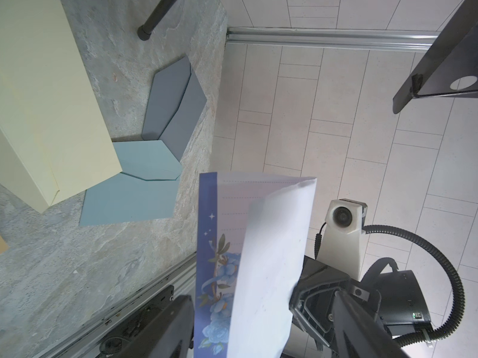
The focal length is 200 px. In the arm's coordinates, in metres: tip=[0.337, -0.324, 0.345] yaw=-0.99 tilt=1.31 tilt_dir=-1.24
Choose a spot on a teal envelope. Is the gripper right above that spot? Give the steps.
Teal envelope: at (136, 195)
Going straight down, the gripper lands: left of the picture
Error right in the picture ≈ 0.182 m
Error up in the picture ≈ -0.173 m
Picture right, in the arm's axes = (cos(yaw), sin(yaw)) = (cos(-0.99), sin(-0.99)) = (0.549, -0.836)
Picture up, in the arm's axes = (-sin(yaw), cos(yaw)) = (0.836, 0.549)
Move = error right × picture right + error up × picture up = 0.182 × (0.549, -0.836) + (-0.173) × (0.836, 0.549) = (-0.045, -0.247) m
Goal = tip + move = (0.337, -0.324) + (-0.045, -0.247) = (0.292, -0.571) m
Distance to move = √((-0.045)² + (-0.247)²) = 0.251 m
Lined up (within 0.02 m)? 0.251 ≥ 0.02, so no
